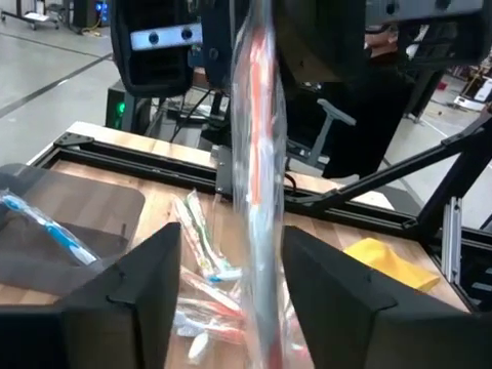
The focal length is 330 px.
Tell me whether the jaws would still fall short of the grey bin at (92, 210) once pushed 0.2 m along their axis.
Yes
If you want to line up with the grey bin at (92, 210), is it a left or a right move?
Left
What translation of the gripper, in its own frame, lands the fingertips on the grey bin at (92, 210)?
Left 0.178 m, then down 0.149 m, then forward 0.362 m
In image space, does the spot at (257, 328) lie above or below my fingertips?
Below
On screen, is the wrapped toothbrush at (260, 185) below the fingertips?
No
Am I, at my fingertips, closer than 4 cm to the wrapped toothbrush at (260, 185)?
Yes
